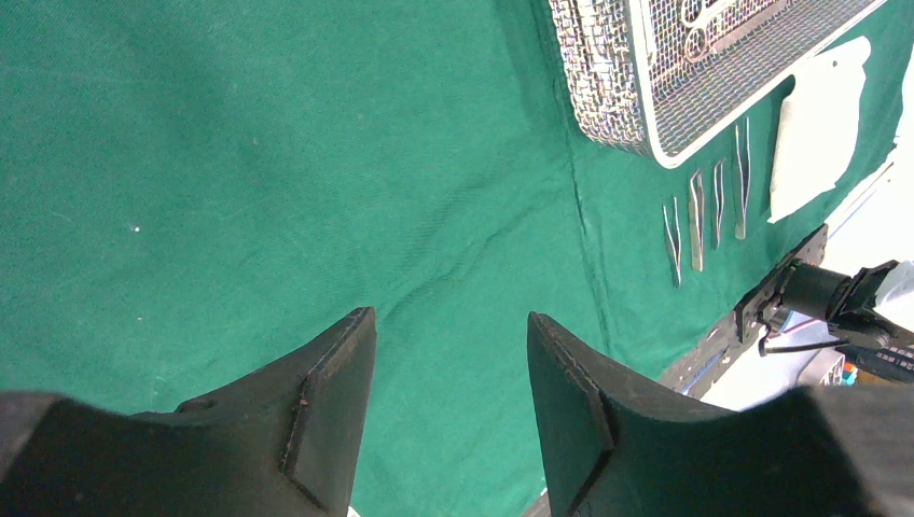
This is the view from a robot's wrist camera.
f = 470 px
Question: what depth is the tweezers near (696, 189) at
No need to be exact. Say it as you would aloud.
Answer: Four hundred twenty-six millimetres

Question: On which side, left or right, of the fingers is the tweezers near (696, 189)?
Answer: Right

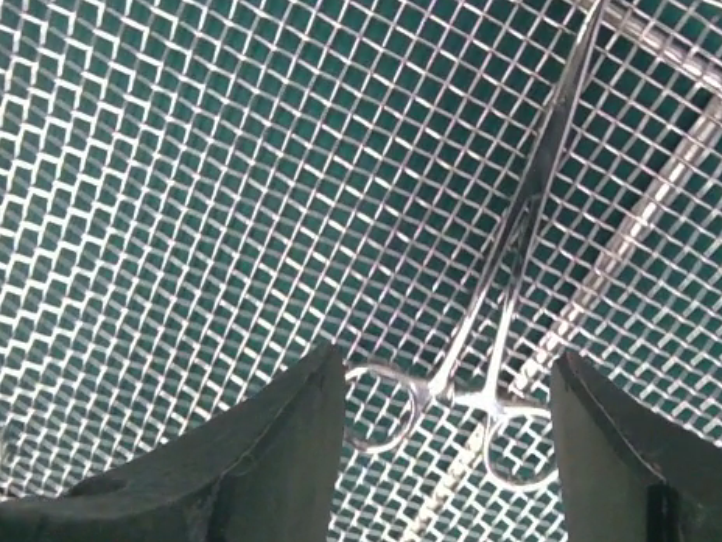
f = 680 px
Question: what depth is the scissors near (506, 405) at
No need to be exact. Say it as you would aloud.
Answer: One hundred seventy-eight millimetres

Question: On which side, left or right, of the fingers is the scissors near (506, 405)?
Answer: Right

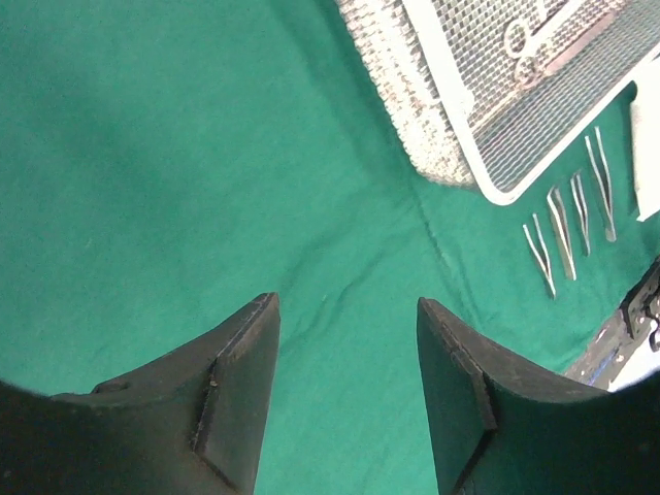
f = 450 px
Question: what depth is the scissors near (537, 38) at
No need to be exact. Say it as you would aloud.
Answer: Three hundred forty-eight millimetres

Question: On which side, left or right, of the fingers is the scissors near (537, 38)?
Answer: Right

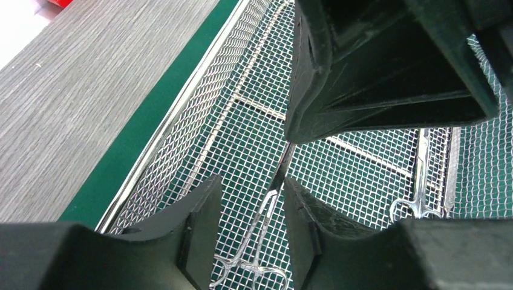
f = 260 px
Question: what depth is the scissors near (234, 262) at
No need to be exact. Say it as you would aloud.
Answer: One hundred ninety millimetres

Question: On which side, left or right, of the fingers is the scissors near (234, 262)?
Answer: Left

